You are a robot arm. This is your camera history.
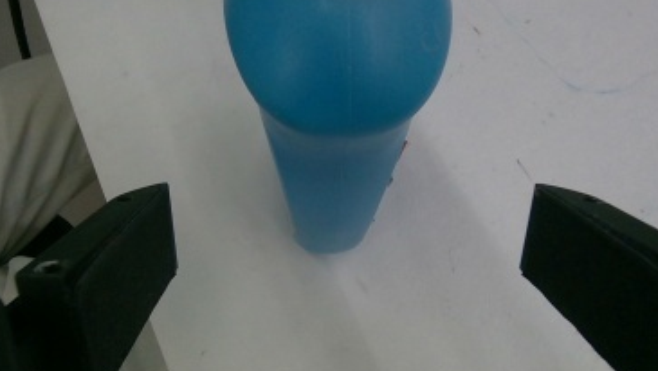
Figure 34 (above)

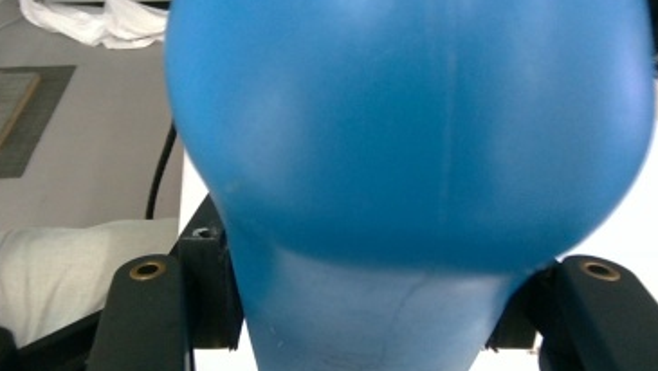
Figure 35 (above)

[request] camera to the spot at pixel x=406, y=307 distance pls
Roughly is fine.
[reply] Around 2 inches.
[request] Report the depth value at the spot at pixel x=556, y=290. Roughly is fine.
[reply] Around 3 inches.
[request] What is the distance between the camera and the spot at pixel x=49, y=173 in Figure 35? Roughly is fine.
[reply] Around 47 inches.
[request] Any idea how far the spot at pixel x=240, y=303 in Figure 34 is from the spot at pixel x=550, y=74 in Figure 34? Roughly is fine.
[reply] Around 10 inches.
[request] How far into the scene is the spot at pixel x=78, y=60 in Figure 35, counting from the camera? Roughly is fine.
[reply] Around 63 inches.
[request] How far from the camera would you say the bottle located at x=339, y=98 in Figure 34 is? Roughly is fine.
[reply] Around 3 inches.
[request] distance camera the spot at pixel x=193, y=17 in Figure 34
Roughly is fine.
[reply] Around 11 inches.
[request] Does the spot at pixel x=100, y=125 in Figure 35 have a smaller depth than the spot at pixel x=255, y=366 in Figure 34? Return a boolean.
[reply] False
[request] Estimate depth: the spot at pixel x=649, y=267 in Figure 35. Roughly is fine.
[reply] Around 12 inches.
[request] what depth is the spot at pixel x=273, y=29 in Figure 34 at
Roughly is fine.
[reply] Around 3 inches.
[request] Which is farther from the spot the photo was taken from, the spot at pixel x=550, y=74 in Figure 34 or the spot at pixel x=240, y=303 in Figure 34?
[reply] The spot at pixel x=550, y=74 in Figure 34.
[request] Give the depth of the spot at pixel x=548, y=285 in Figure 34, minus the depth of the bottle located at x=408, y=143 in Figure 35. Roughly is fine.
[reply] 2 inches.
